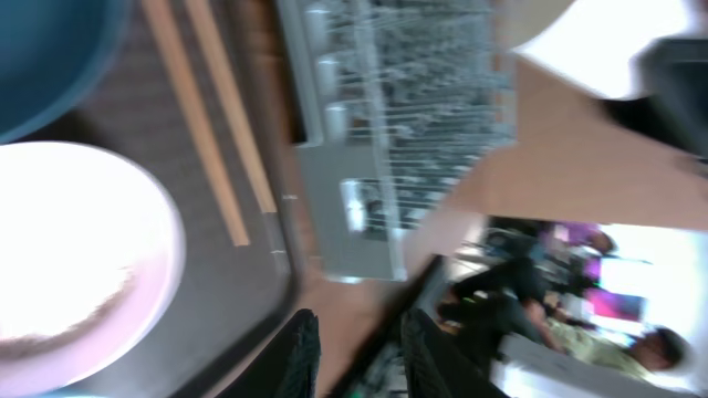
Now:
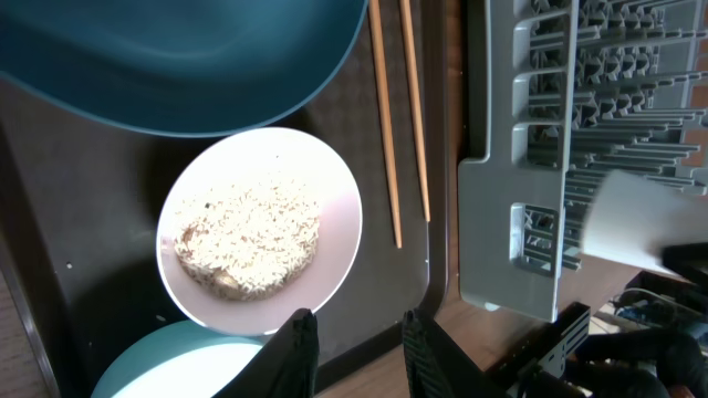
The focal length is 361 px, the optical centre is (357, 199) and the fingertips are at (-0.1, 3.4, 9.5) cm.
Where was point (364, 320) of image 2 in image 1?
[218, 327]
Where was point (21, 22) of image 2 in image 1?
out of view
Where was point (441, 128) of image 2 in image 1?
[261, 117]
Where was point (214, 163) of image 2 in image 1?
out of view
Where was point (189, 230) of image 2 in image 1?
out of view
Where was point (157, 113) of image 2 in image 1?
out of view
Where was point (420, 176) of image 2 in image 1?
[247, 168]
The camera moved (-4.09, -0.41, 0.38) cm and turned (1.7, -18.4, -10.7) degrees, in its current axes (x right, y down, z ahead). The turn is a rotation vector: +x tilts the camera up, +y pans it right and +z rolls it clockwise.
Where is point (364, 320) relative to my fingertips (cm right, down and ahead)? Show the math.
Match in image 1: (218, 327)
Lens distortion: small
Corrected for the turn = (218, 327) rotated by (-1.7, 18.4, 10.7) degrees = (319, 313)
Disparity in x = 319 − 364 = -45 px
Pixels from centre = 319 − 357 = -38 px
Depth = (focal length × move right − pixels from centre × move ahead) ÷ disparity = (361 × (-4.09) − (-38) × 0.38) ÷ (-45) = (-1476.49 − (-14.44)) ÷ (-45) = -1462.05 ÷ (-45) = 32.5 cm
Right of the camera = (x − centre x) × depth ÷ focal length = (364 − 357) × 32.5 ÷ 361 = 0.6 cm
Down from the camera = (y − centre y) × depth ÷ focal length = (320 − 199) × 32.5 ÷ 361 = 10.9 cm
From the fingertips = (right, down, depth) − fingertips = (0.6, 10.9, 32.5) − (-0.1, 3.4, 9.5) = (0.7, 7.5, 23.0) cm
Is that point where the fingertips would close? no
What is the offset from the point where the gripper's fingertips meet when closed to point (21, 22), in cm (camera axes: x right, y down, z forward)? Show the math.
Match in image 1: out of view, so can't triangulate
Depth by eye ≈ 15.6 cm
Right of the camera ≈ -14.7 cm
Down from the camera ≈ -7.7 cm
From the fingertips = (right, down, depth) − fingertips = (-14.7, -7.7, 15.6) − (-0.1, 3.4, 9.5) = (-14.6, -11.1, 6.1) cm
Is that point where the fingertips would close? no
